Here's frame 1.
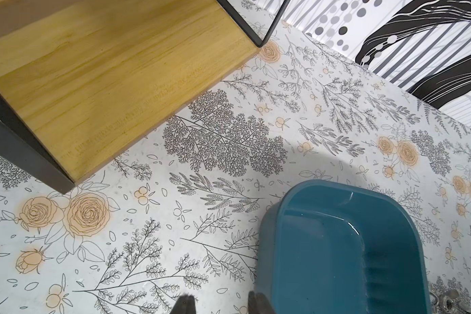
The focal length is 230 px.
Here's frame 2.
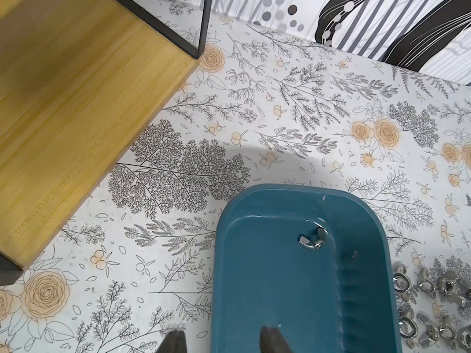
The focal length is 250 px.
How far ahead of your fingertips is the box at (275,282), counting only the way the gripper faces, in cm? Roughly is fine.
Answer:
14 cm
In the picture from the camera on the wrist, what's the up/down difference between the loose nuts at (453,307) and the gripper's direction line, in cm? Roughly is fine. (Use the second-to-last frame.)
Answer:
down: 19 cm
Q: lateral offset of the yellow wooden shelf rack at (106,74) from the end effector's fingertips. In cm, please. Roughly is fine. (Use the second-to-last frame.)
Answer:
left: 12 cm
